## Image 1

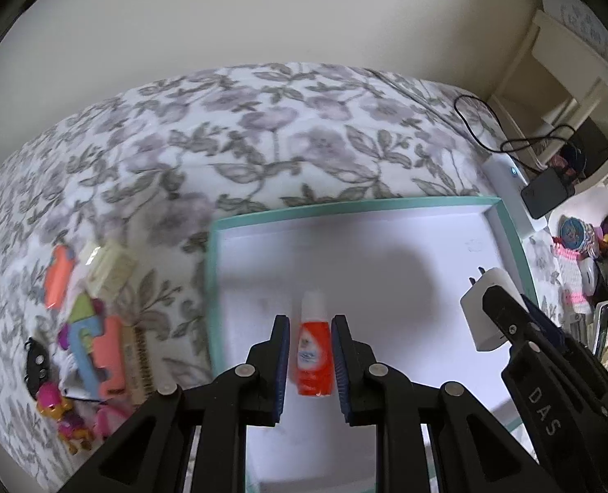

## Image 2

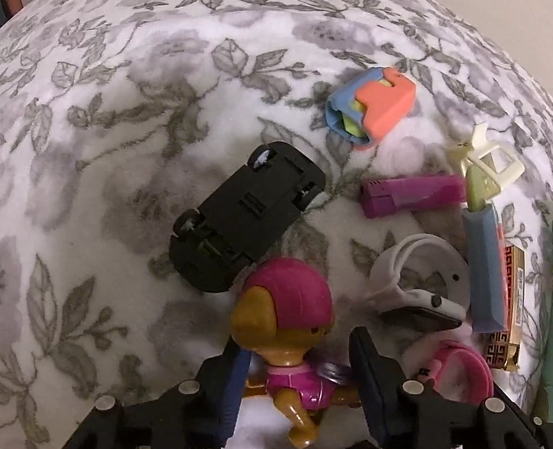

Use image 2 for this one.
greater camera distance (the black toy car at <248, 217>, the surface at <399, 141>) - The surface at <399, 141>
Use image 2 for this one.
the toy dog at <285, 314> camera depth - 93 millimetres
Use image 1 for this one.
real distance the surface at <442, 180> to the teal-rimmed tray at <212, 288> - 261 millimetres
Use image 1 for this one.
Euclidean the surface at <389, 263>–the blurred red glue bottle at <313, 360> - 105 millimetres
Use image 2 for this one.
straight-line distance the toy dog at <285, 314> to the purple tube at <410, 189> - 104 millimetres
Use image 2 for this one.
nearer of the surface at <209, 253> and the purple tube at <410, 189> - The surface at <209, 253>
